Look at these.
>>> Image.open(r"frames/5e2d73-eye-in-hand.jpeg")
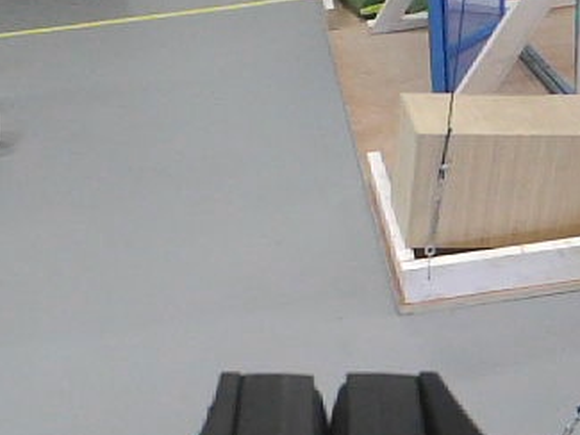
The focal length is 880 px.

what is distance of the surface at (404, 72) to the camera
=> 2.79m.
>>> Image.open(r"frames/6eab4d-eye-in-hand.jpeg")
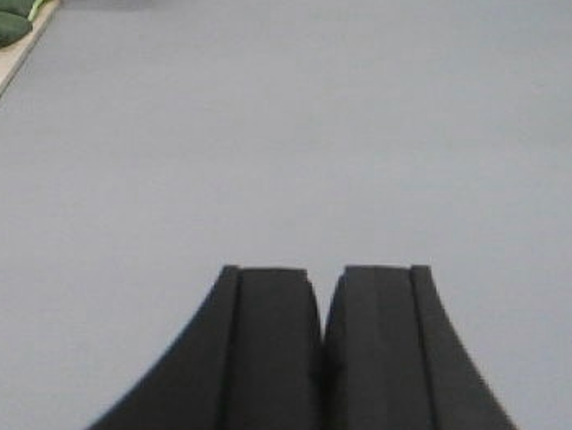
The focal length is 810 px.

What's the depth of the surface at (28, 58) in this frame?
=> 2.18m.
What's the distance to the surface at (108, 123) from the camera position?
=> 1.88m.
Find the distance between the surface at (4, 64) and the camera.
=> 2.11m.
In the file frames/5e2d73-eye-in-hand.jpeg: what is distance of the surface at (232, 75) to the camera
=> 3.01m.
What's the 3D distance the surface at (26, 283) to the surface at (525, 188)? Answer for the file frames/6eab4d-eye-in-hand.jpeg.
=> 0.94m.
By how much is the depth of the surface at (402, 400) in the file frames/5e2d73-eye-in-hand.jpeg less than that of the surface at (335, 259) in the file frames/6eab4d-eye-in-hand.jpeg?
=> 1.32m.
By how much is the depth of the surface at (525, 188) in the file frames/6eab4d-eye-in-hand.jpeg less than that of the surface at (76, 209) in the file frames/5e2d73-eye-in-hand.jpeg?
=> 0.70m.
